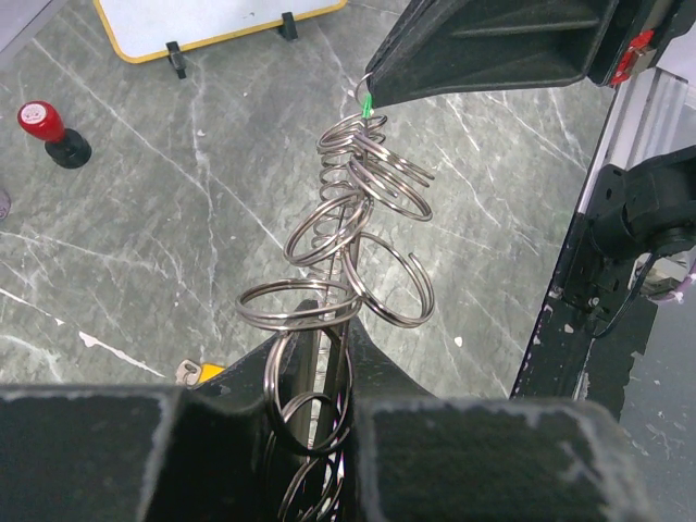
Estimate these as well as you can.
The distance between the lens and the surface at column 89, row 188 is 47.9 centimeters.
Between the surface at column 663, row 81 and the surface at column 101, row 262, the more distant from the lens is the surface at column 663, row 81.
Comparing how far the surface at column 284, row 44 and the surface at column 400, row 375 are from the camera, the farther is the surface at column 284, row 44.
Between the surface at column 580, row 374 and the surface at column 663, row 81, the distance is 45.2 centimeters.
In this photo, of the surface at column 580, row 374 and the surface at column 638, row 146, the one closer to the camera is the surface at column 580, row 374.
